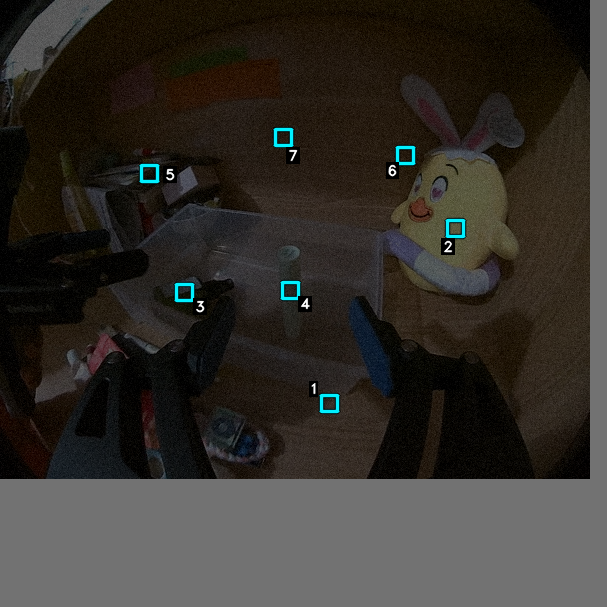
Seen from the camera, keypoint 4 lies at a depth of 16.6cm.
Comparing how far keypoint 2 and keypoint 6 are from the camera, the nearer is keypoint 2.
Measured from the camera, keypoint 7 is 31.8cm away.
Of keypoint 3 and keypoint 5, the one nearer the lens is keypoint 3.
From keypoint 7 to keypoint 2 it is 26.5cm.
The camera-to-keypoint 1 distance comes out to 16.1cm.
